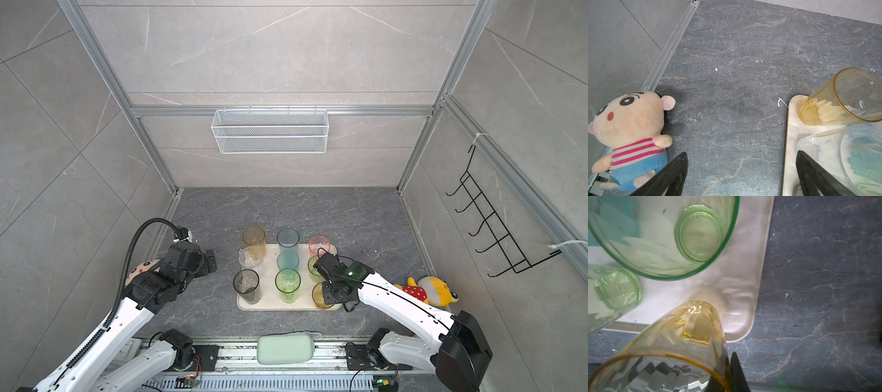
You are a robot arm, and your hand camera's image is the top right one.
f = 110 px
Along the tool axis, the plush doll at (x=629, y=125) sits beyond the tool tip by 0.09 m.
In this image, the plush doll at (x=629, y=125) sits on the gripper's left.
